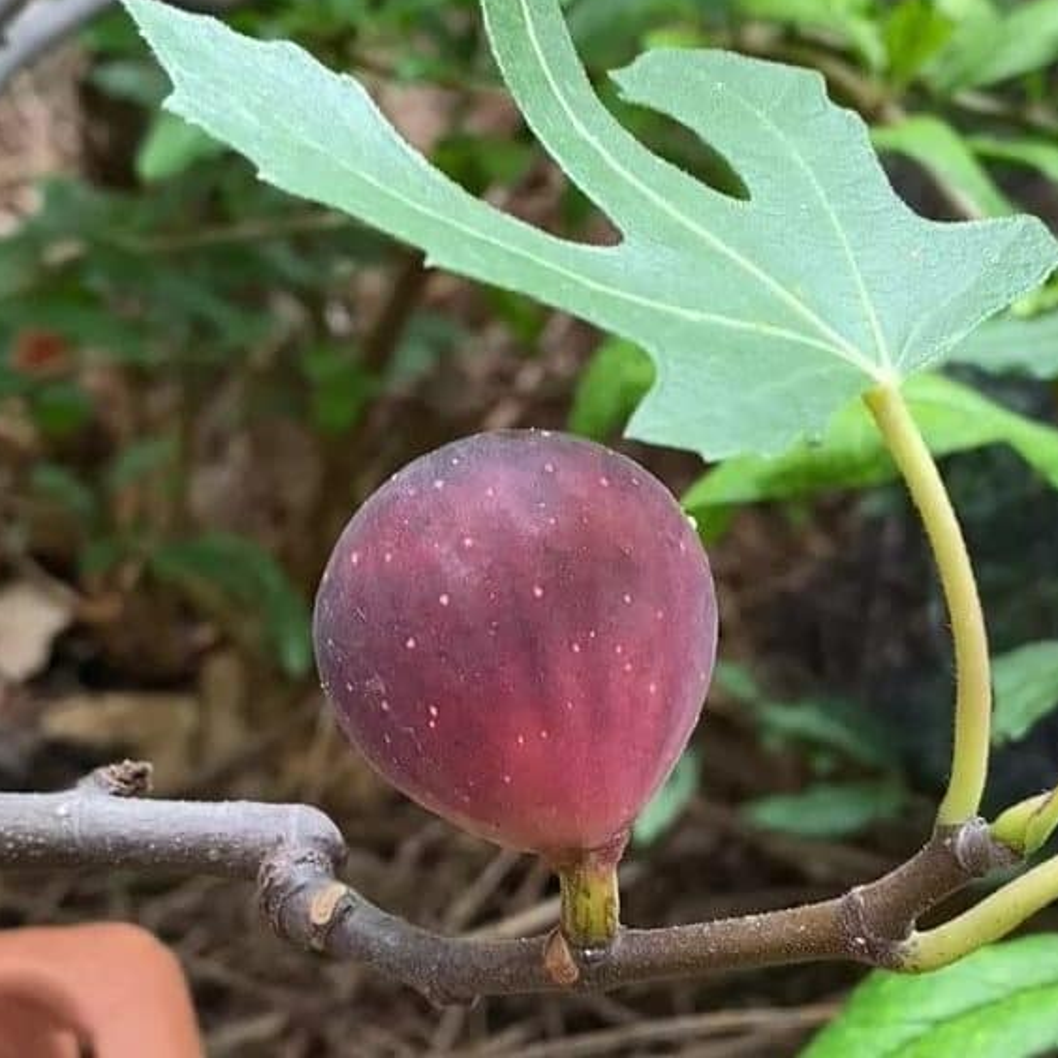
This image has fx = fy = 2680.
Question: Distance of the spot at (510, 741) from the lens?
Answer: Its depth is about 30 cm.

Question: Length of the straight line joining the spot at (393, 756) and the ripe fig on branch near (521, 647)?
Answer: Roughly 2 cm.

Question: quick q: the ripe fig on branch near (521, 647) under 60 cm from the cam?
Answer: Yes.

